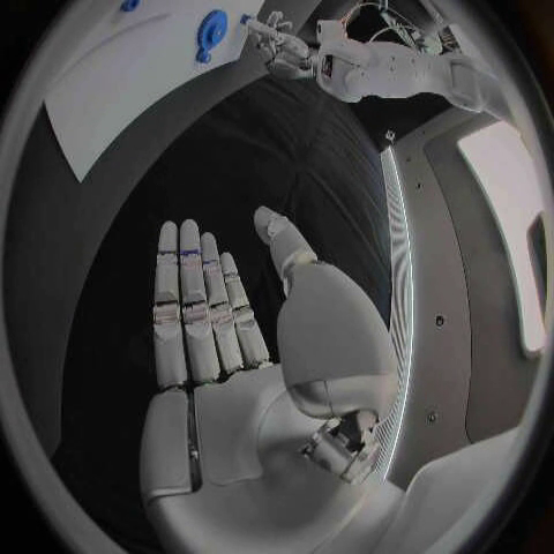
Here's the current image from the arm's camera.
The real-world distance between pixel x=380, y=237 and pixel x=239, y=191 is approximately 1248 mm.
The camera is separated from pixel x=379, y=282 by 1027 mm.
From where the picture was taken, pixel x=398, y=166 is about 1651 mm away.
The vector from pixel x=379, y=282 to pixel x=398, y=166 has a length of 1832 mm.
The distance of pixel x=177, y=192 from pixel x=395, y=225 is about 1881 mm.
